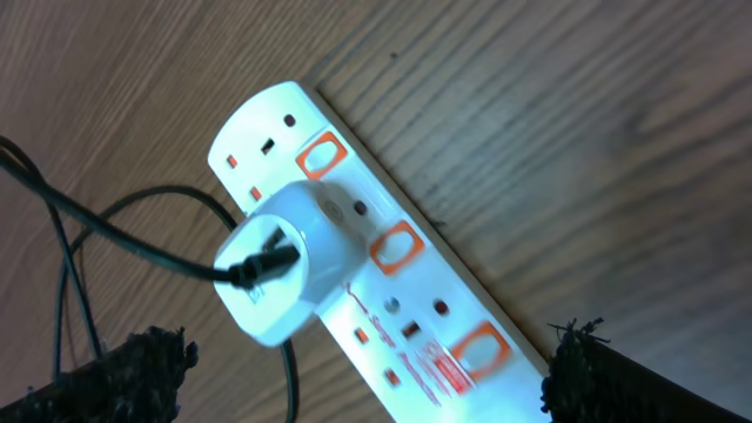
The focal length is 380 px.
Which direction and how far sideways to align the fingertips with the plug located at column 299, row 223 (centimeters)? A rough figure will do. Left: 3 centimetres
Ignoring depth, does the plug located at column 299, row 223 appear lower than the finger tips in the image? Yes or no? No
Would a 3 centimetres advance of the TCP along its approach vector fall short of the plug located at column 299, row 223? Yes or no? Yes
